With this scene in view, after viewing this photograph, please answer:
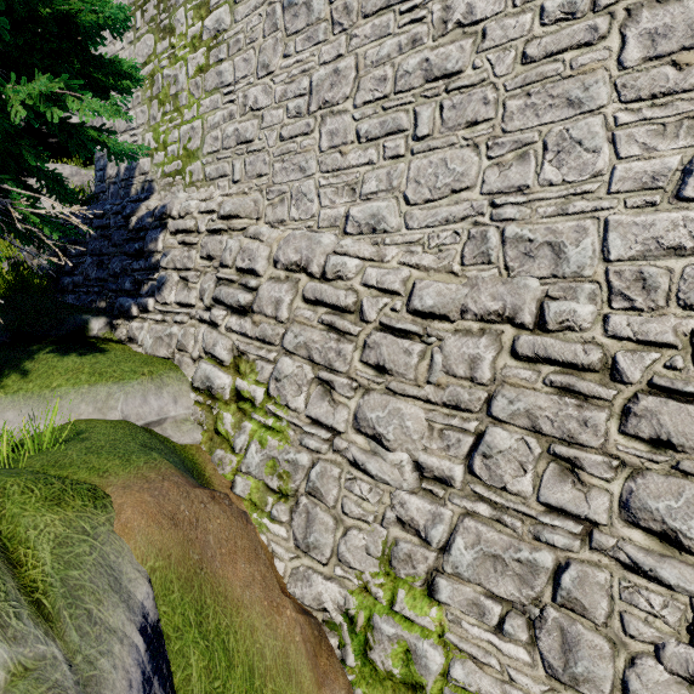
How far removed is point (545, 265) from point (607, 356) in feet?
3.44

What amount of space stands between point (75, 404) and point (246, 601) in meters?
3.74

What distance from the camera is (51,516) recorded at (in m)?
2.75

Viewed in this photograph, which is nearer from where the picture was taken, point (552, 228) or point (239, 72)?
point (552, 228)

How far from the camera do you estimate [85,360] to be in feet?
20.2

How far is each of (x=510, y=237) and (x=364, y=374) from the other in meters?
2.14

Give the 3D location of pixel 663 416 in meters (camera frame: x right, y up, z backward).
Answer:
(2.57, -0.57, -3.12)

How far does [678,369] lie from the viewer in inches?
123

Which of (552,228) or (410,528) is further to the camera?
(410,528)

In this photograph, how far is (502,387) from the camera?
380 cm

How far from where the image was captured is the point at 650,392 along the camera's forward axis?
3.24m

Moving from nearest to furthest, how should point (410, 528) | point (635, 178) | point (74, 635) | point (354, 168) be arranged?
point (74, 635) < point (635, 178) < point (410, 528) < point (354, 168)

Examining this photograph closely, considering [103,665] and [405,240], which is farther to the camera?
[405,240]

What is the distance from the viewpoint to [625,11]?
345 centimetres

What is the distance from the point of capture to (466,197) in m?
4.33

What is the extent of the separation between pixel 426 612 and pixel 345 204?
195 inches

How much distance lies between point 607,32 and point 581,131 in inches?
32.0

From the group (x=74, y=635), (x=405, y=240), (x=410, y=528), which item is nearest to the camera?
(x=74, y=635)

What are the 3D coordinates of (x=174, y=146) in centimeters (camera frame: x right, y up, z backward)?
(-344, 398, -792)

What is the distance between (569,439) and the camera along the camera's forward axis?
3.46 m

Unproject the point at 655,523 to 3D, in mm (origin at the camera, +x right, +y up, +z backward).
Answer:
(2499, -1433, -3070)

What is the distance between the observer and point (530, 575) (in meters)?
3.47

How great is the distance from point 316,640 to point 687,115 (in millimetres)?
5796
